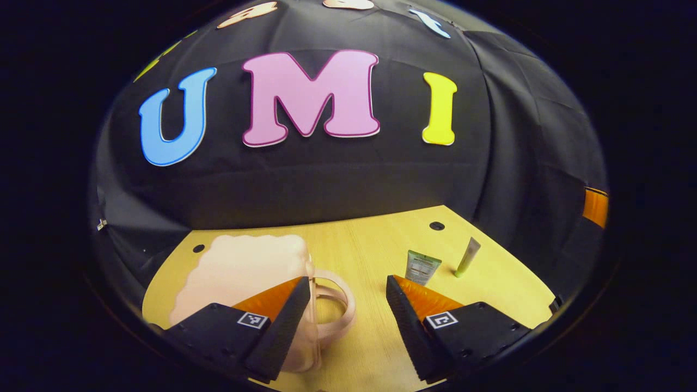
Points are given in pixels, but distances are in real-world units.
Between the spot at [476, 269] and the spot at [257, 127], the distance is 73.1 centimeters.
Between the spot at [468, 288] and the spot at [217, 271], the distance is 52.9 centimeters.
Between the spot at [273, 230] and the spot at [418, 230], the distance is 51.5 centimeters.
In this image, the depth of the spot at [418, 230] is roughly 56.2 centimeters.
